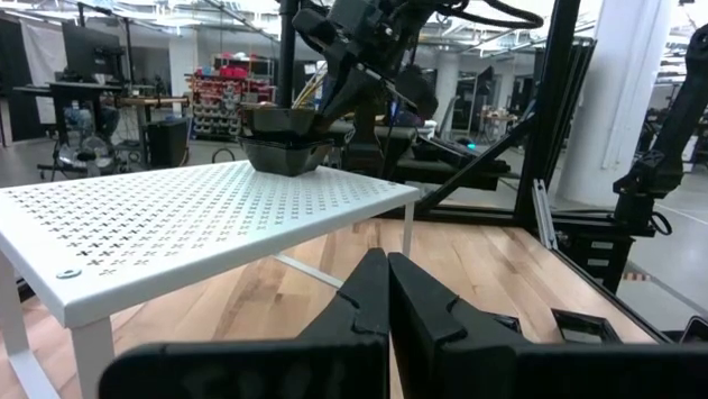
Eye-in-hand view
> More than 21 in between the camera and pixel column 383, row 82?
No.
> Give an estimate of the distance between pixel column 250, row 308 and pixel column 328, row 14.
About 34.8 cm.
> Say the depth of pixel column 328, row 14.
About 41.6 cm.
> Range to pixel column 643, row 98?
About 287.6 cm.
